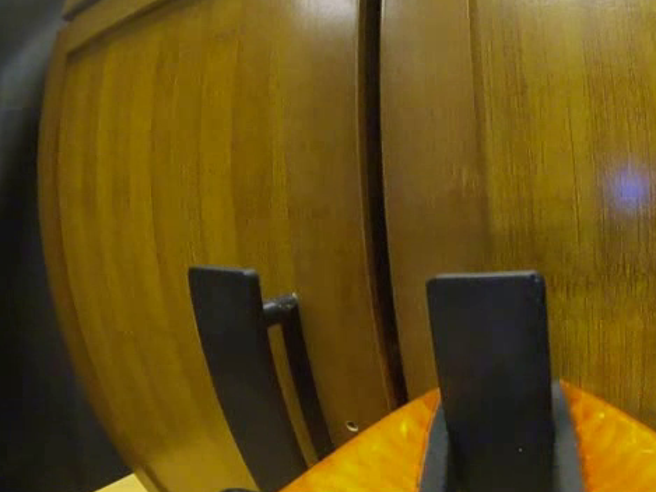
Tell me the distance from the camera to pixel (421, 248). Report lengths in centimeters. Roughly is fine. -> 15
From where the camera stands, is pixel (242, 171) or pixel (472, 322) closer? -> pixel (472, 322)
closer to camera: pixel (158, 35) or pixel (273, 259)? -> pixel (273, 259)
Quick one: depth of pixel (307, 190)? Report lengths in centimeters. Roughly is fine. -> 17
is the camera less than 6 cm away from pixel (465, 418)
Return a boolean. -> False
